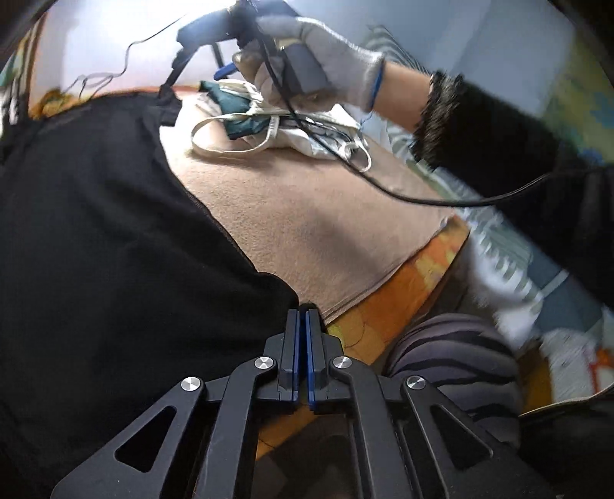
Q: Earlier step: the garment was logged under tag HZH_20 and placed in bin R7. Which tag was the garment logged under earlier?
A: The garment was logged under tag HZH_20.
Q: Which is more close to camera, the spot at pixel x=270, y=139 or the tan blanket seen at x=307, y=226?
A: tan blanket seen at x=307, y=226
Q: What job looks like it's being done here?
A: Someone seems to be handling or smoothing out a black piece of cloth with grippers.
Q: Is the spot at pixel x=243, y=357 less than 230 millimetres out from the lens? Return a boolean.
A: true
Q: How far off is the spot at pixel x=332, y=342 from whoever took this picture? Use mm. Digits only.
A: 93
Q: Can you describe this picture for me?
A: A black gripper is at the edge of a black cloth spread over a tan covering, while a gloved hand holds another dark device with a cable near a small pile of fabric.
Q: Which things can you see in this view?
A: Black cloth, tan covering, gripper, gloved hand, cable, fabric pile
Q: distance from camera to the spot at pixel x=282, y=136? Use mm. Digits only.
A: 252
